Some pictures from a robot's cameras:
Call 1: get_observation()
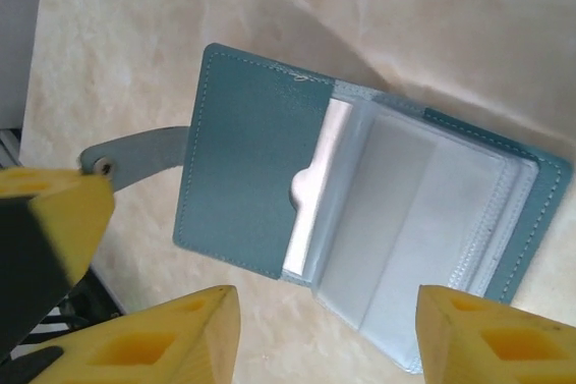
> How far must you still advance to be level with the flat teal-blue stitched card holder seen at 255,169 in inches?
Around 3.6 inches
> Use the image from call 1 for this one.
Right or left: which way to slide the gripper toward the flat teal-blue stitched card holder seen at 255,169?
Left
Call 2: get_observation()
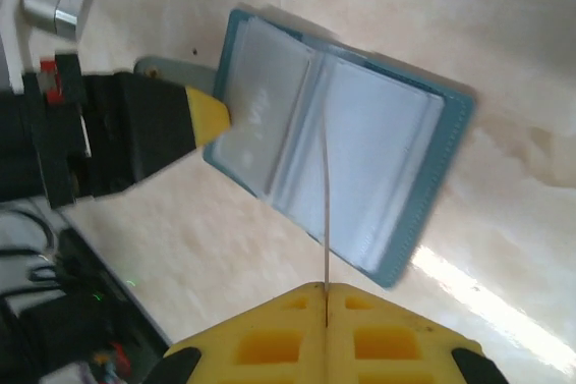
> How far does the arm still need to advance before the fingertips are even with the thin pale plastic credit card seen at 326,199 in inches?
Around 4.6 inches
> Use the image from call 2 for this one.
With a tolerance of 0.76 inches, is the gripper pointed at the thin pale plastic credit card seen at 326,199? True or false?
False
